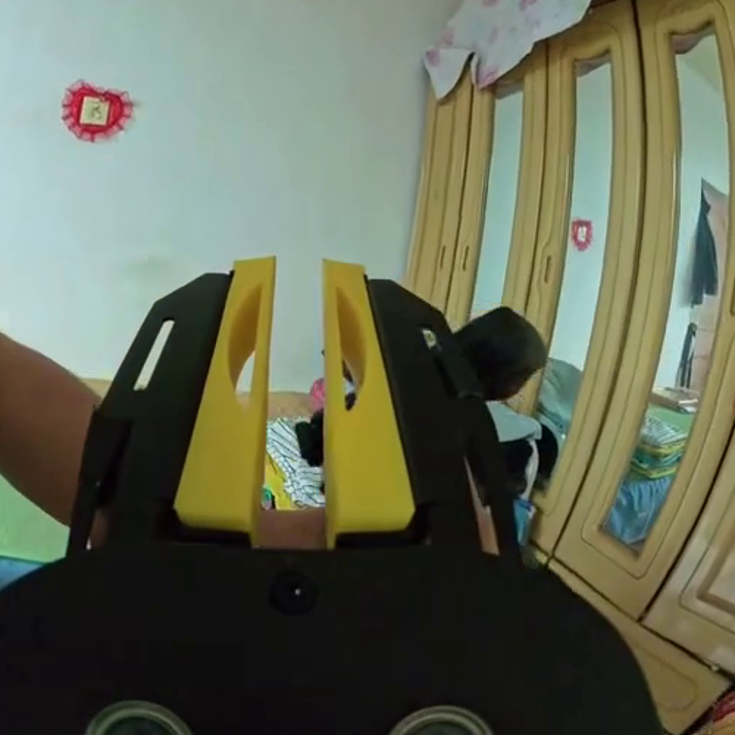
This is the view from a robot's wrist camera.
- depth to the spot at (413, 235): 237 cm
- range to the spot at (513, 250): 181 cm
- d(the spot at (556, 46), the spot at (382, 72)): 103 cm
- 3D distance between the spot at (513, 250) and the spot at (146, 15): 219 cm
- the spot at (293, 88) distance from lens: 181 cm
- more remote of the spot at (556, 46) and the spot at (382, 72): The spot at (382, 72)
